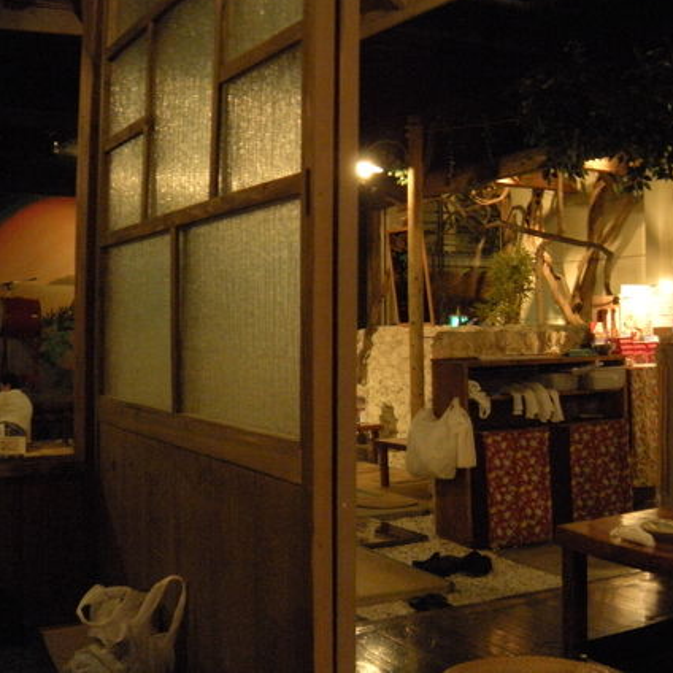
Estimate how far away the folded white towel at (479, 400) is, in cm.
530.0
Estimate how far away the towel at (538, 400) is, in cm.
550.0
